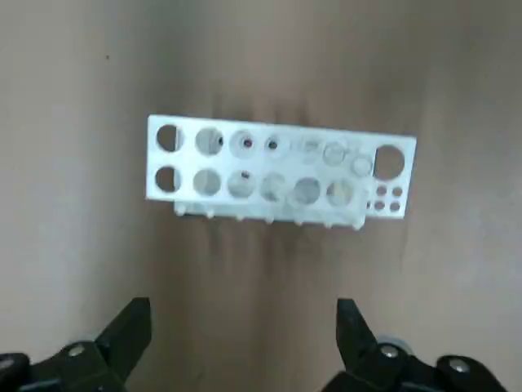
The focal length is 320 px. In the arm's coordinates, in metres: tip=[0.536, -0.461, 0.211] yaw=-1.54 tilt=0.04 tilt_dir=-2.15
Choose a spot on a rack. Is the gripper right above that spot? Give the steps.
Rack: at (277, 171)
Going straight down, the gripper lands at: (252, 216)
Offset right in the image ≈ 0.023 m
Offset up in the image ≈ 0.058 m
Image right, in the arm's axes = (cos(yaw), sin(yaw)) = (cos(-1.54), sin(-1.54)) = (0.031, -1.000)
Image up, in the arm's axes = (-sin(yaw), cos(yaw)) = (1.000, 0.031)
Move = offset right * image right + offset up * image up = 0.023 * (0.031, -1.000) + 0.058 * (1.000, 0.031) = (0.059, -0.021) m
Goal = tip + move = (0.536, -0.461) + (0.059, -0.021) = (0.595, -0.482) m
Length of the move = sqrt(0.059^2 + (-0.021)^2) = 0.063 m
Lined up (within 0.02 m)? 0.063 >= 0.02, so no
